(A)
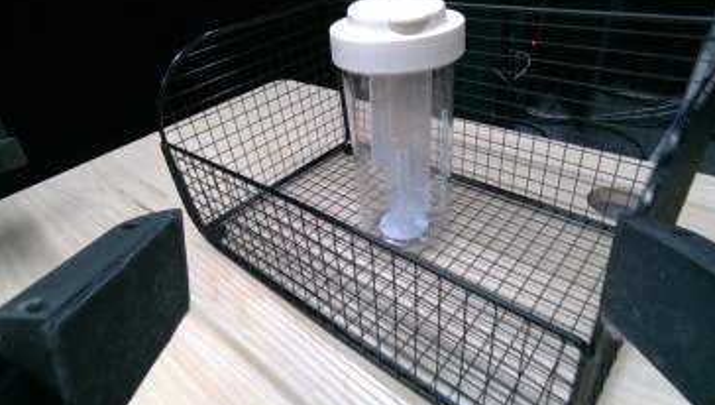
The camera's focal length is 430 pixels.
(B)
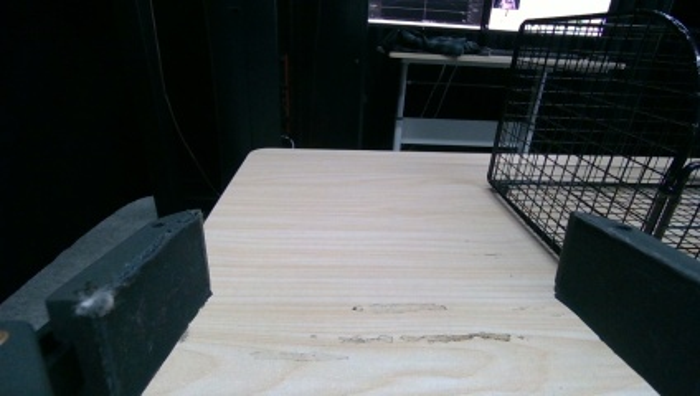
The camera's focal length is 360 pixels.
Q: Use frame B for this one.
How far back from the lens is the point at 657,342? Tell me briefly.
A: That's 0.062 m.
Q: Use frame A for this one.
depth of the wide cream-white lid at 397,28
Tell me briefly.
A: Roughly 0.235 m from the viewpoint.
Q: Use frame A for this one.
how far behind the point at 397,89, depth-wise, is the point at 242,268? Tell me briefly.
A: Around 0.097 m deeper.
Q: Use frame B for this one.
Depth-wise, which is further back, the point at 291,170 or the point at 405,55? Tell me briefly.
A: The farther one is the point at 405,55.
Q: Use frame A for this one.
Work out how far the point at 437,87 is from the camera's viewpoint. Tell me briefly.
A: Maybe 0.261 m.
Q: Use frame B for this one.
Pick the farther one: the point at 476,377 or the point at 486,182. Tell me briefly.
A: My answer is the point at 486,182.
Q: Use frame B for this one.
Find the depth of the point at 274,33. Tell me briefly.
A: I'd say 1.370 m.
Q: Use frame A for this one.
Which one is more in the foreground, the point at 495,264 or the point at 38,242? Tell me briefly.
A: The point at 495,264 is nearer the lens.
